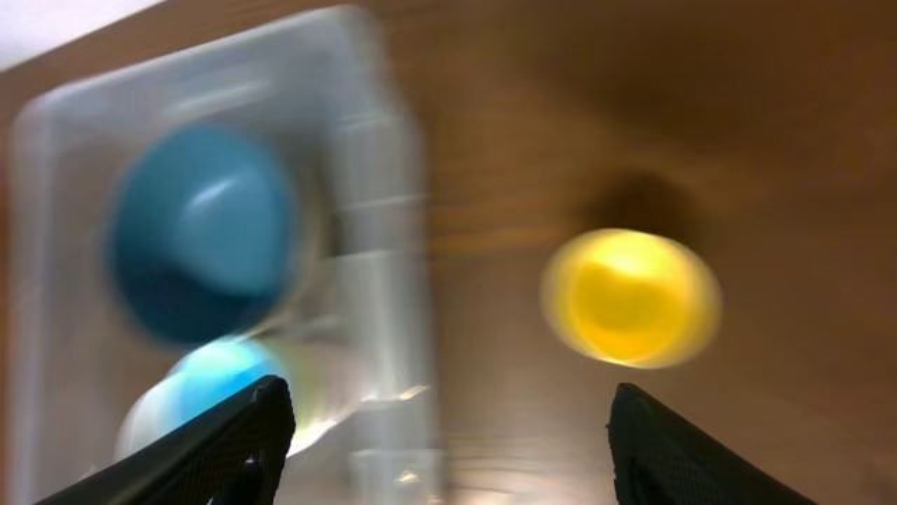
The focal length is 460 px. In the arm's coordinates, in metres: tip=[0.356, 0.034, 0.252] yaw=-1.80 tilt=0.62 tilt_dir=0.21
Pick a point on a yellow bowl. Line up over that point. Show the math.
Yellow bowl: pixel (631, 288)
Where the gripper would land: (546, 338)
Gap right in the picture: about 0.055 m
Gap up in the picture: about 0.034 m
Picture right, in the arm's axes = (cos(yaw), sin(yaw)) = (cos(-1.80), sin(-1.80)) = (-0.227, -0.974)
Picture up, in the arm's axes = (-sin(yaw), cos(yaw)) = (0.974, -0.227)
Move = gap right * picture right + gap up * picture up = 0.055 * (-0.227, -0.974) + 0.034 * (0.974, -0.227) = (0.021, -0.061) m
Goal = tip + move = (0.356, 0.034) + (0.021, -0.061) = (0.377, -0.027) m
Distance to move = sqrt(0.021^2 + (-0.061)^2) = 0.065 m
Lined up before the move (within 0.02 m)? 0.065 >= 0.02, so no
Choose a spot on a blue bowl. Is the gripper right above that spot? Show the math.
Blue bowl: pixel (203, 239)
Where the gripper would land: (546, 338)
Gap right in the picture: about -0.279 m
Gap up in the picture: about 0.078 m
Picture right, in the arm's axes = (cos(yaw), sin(yaw)) = (cos(-1.80), sin(-1.80)) = (-0.227, -0.974)
Picture up, in the arm's axes = (-sin(yaw), cos(yaw)) = (0.974, -0.227)
Move = gap right * picture right + gap up * picture up = -0.279 * (-0.227, -0.974) + 0.078 * (0.974, -0.227) = (0.139, 0.254) m
Goal = tip + move = (0.356, 0.034) + (0.139, 0.254) = (0.495, 0.288) m
Distance to move = sqrt(0.139^2 + 0.254^2) = 0.290 m
Lined up (within 0.02 m)? 0.290 >= 0.02, so no
